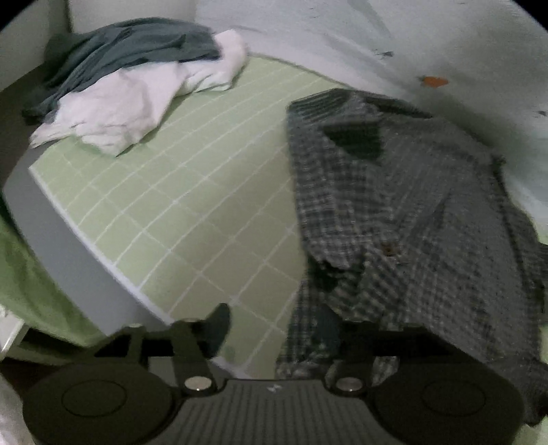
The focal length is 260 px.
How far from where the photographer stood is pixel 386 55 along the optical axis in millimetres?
408

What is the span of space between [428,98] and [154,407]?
65.3cm

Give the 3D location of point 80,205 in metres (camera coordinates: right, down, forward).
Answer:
(-0.247, -0.053, 0.243)

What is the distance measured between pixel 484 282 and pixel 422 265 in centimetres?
13.8

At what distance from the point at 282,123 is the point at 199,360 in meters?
0.390

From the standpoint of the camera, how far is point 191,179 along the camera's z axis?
0.960 ft

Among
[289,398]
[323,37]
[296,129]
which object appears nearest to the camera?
[289,398]

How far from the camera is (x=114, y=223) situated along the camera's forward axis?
9.57 inches

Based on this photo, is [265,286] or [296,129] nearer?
[265,286]

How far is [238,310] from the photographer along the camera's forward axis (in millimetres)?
232

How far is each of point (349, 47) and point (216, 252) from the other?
0.540m

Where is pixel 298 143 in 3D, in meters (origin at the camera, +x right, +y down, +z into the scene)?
(0.026, -0.141, 0.324)

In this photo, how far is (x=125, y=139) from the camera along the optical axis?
26.8cm

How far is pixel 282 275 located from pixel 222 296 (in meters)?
0.065

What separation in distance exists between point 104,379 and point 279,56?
674 mm

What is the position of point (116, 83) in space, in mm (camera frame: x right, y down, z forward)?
(-255, -259, 277)

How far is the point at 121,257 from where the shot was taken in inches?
8.95

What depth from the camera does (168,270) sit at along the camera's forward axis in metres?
0.233

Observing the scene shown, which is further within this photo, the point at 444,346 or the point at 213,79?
the point at 213,79

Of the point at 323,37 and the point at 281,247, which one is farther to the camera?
the point at 323,37

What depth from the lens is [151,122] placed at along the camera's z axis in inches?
11.94

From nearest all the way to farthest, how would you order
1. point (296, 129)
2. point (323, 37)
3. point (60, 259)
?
point (60, 259)
point (296, 129)
point (323, 37)

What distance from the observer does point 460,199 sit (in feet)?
1.214
